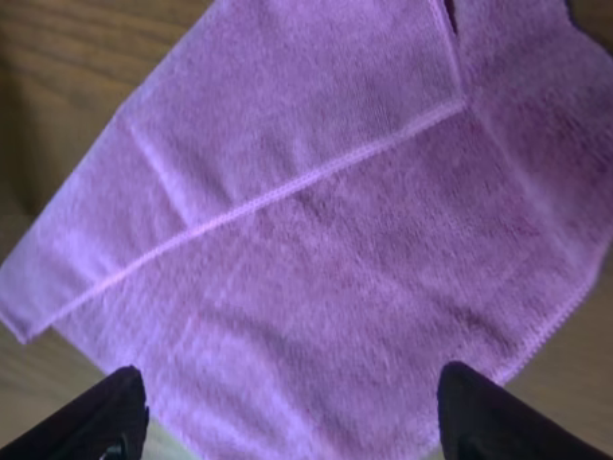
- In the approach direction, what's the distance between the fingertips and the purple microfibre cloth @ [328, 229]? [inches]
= 4.7
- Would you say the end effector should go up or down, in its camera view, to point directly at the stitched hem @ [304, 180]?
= up
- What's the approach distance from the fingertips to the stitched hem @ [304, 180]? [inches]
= 5.0
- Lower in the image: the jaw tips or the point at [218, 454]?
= the point at [218, 454]
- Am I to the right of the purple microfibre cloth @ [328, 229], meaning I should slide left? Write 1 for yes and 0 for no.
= 0
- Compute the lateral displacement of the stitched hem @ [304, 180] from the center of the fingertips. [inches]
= right 0.4
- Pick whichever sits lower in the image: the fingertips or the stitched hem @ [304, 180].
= the fingertips
